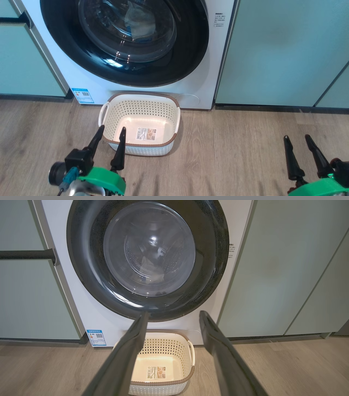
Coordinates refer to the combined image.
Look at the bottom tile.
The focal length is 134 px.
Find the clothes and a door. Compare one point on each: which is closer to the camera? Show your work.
Clothes: pixel (149, 272), depth ≈ 48.5 cm
Door: pixel (212, 254), depth ≈ 41.4 cm
Comparison: 41.4 < 48.5
Closer to the camera: door
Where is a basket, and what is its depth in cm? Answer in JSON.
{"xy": [163, 346], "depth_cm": 64.6}
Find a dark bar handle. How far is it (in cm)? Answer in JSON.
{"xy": [27, 254], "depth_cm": 41.3}
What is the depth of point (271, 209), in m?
0.388
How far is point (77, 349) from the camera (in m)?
0.695
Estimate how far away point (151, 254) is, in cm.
45.3
